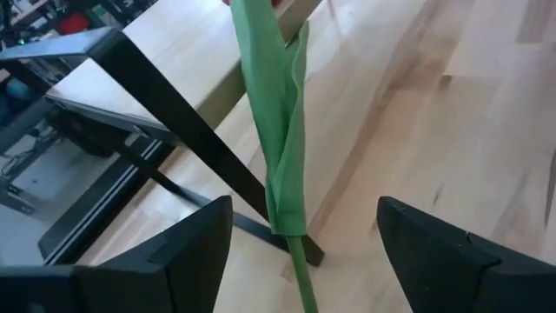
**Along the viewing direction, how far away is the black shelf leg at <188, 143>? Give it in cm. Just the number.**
10.2

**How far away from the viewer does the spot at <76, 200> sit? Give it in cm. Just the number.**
202.9

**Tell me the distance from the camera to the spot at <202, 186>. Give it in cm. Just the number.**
30.8

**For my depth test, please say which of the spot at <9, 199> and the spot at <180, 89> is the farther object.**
spot at <9, 199>

